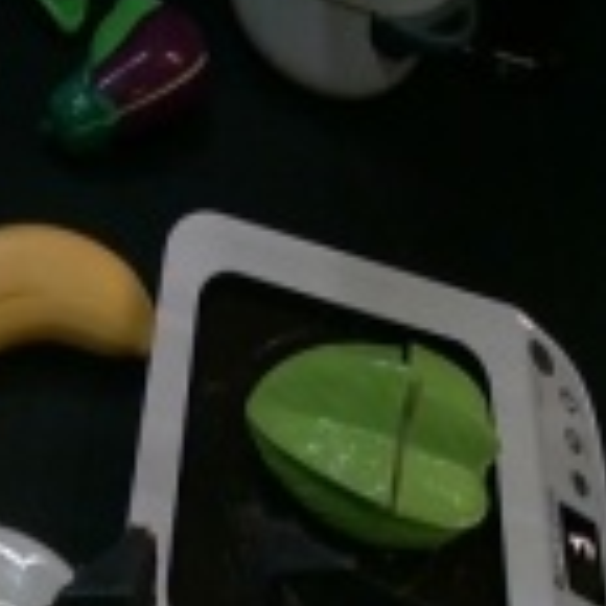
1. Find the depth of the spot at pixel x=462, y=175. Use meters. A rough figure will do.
0.41 m
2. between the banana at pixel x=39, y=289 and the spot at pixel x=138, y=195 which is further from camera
the spot at pixel x=138, y=195
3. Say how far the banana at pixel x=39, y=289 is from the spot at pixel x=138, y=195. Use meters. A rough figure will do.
0.07 m
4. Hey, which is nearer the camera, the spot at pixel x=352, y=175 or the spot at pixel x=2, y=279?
the spot at pixel x=2, y=279
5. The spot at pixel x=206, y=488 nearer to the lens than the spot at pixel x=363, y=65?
yes
